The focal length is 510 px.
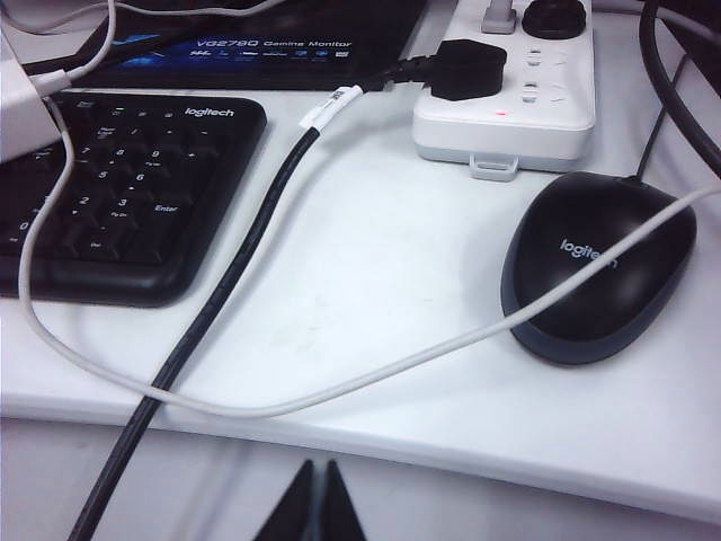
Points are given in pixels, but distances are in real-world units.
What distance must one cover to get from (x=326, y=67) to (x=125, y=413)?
259 millimetres

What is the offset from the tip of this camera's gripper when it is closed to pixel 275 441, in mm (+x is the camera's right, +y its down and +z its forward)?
(-25, 27, 95)

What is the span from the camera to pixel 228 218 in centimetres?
26.1

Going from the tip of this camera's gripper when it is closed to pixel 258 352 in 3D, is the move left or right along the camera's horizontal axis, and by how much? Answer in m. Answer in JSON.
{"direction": "left", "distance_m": 0.034}

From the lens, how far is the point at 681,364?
0.630 ft

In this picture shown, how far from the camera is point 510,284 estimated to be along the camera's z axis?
19.5cm

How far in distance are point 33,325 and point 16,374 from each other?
21 millimetres

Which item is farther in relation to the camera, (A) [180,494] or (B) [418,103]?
(B) [418,103]

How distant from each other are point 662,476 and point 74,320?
23.0 centimetres

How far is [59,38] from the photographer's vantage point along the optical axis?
42.7 centimetres

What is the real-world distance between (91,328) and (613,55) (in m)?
0.370

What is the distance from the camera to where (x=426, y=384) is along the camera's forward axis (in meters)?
0.191

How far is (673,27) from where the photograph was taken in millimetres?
408

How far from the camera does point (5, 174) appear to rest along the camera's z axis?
0.850 ft

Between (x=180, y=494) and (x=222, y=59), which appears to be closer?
(x=180, y=494)

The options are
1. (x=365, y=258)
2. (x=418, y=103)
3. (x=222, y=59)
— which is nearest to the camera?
(x=365, y=258)

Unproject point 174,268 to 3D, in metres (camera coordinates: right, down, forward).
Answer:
(-0.083, 0.000, 0.220)

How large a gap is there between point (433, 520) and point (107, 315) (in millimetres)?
156

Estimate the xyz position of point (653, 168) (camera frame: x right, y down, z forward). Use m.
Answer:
(0.152, -0.053, 0.274)

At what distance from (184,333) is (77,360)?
0.040 m

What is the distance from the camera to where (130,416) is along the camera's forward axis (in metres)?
0.194

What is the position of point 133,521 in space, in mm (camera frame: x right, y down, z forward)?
(-92, 100, 203)

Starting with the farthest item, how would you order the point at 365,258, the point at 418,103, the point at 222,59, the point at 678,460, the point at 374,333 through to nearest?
the point at 222,59, the point at 418,103, the point at 365,258, the point at 374,333, the point at 678,460

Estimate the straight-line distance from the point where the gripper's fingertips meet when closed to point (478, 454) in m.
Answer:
0.095

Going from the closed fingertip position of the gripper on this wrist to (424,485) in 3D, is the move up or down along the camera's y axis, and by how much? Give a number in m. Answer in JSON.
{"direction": "down", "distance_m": 0.043}

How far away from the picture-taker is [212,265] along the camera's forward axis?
0.238 m

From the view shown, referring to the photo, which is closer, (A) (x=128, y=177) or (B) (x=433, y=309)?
(B) (x=433, y=309)
